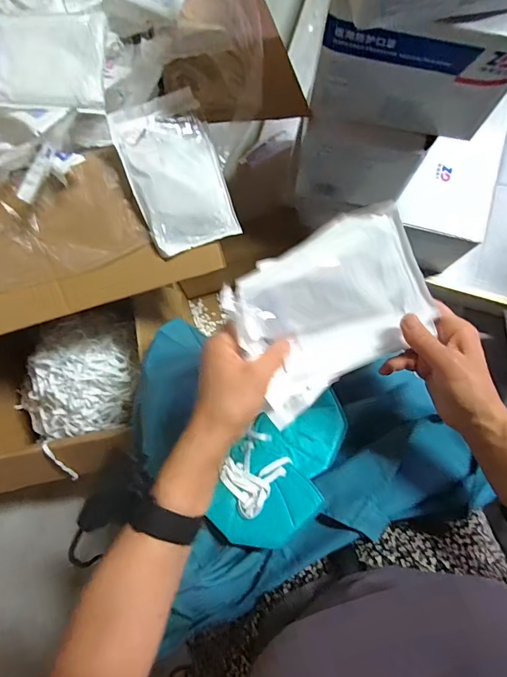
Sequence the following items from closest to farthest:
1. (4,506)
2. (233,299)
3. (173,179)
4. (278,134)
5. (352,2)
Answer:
1. (233,299)
2. (352,2)
3. (173,179)
4. (278,134)
5. (4,506)

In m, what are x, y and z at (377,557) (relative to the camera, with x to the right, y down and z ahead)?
(0.131, 0.230, 0.438)

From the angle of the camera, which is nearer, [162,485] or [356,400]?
[162,485]

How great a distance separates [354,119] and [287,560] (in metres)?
0.630

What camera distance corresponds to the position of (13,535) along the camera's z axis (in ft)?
3.495

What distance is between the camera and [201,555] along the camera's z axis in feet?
1.545

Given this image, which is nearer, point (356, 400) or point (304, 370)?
point (304, 370)

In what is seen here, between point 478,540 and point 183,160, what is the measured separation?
1.994 ft

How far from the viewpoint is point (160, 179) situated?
0.557 m

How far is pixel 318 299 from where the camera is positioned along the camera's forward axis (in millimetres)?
392

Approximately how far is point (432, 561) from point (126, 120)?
631mm

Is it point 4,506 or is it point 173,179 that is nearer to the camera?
point 173,179

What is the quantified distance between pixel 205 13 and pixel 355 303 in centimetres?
53.3

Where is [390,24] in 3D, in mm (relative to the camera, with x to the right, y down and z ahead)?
(151, -347, 459)

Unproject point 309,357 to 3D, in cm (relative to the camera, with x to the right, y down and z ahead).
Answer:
(5.6, 1.9, 41.3)

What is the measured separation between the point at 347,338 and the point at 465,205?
0.564 metres

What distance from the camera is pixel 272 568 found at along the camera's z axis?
0.476 metres

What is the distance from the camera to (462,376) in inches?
14.33

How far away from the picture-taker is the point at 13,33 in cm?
51.8

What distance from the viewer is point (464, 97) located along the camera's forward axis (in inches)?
22.57

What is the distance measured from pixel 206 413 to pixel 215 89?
0.474 m

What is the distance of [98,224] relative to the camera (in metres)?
0.579

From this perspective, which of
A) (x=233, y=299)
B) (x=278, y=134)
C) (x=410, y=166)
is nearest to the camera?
(x=233, y=299)
